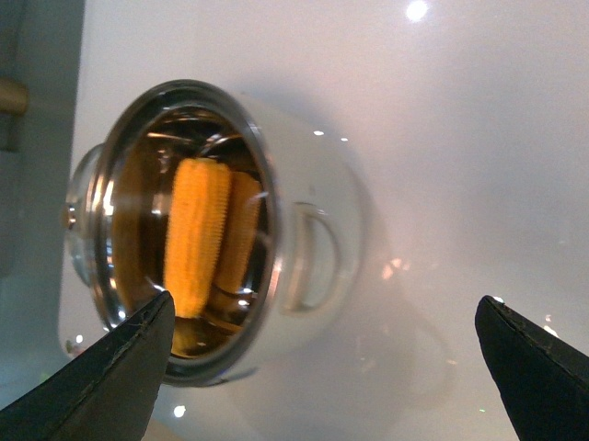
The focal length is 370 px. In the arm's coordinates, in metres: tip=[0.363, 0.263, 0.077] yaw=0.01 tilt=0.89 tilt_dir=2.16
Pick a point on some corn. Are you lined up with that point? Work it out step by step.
Corn: at (201, 179)
Going straight down, the gripper lands at: (468, 297)
Offset right in the picture ≈ -0.175 m
Offset up in the picture ≈ 0.093 m
Picture right, in the arm's axes = (cos(yaw), sin(yaw)) = (cos(0.01), sin(0.01)) = (1.000, 0.010)
Picture up, in the arm's axes = (-sin(yaw), cos(yaw)) = (-0.010, 1.000)
Move = offset right × picture right + offset up × picture up = -0.175 × (1.000, 0.010) + 0.093 × (-0.010, 1.000) = (-0.176, 0.091) m
Target = tip + move = (0.363, 0.263) + (-0.176, 0.091) = (0.187, 0.354) m
Distance to move = √((-0.176)² + 0.091²) = 0.198 m
Lined up (within 0.02 m)? 0.198 ≥ 0.02, so no
